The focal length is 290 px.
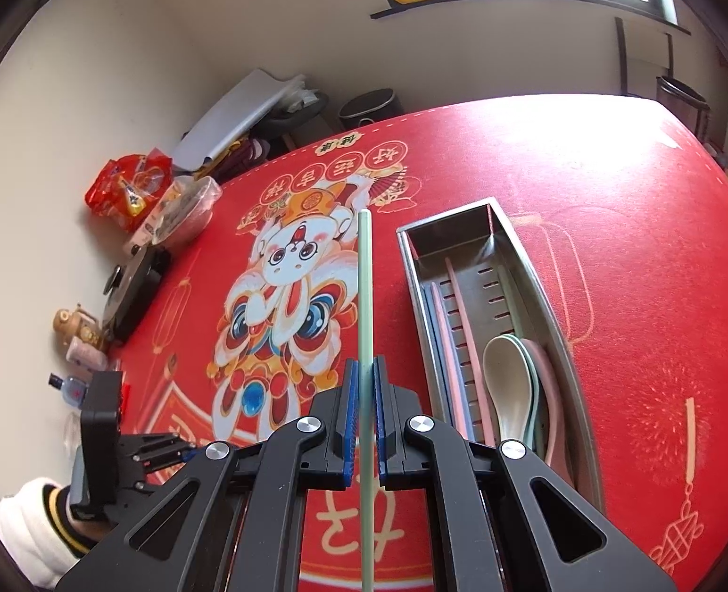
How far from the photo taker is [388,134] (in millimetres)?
451

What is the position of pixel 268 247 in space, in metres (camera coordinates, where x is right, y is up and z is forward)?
(-0.141, 0.071, 0.410)

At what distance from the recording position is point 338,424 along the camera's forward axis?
8.0 cm

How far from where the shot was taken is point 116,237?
2.091 feet

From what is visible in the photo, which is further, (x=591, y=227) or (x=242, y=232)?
(x=242, y=232)

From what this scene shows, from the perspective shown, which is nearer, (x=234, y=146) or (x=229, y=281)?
(x=229, y=281)

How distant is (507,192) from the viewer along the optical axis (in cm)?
28.4

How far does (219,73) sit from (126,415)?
140.7 centimetres

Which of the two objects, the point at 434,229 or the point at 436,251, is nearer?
the point at 434,229

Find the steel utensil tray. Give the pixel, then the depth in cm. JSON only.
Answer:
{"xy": [534, 308], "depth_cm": 18.8}

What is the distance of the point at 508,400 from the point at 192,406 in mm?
357

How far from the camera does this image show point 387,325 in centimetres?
26.3

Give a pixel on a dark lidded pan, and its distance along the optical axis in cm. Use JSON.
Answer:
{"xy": [129, 287], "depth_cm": 49.0}

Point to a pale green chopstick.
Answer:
(363, 287)

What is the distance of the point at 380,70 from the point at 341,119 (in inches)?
11.44

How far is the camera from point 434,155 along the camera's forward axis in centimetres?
36.9

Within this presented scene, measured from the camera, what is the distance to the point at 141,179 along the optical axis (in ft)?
2.005

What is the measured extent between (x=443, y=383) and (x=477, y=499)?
0.469 feet

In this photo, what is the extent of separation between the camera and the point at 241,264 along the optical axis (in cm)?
41.8

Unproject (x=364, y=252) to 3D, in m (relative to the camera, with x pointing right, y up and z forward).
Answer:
(0.000, 0.023, 0.152)
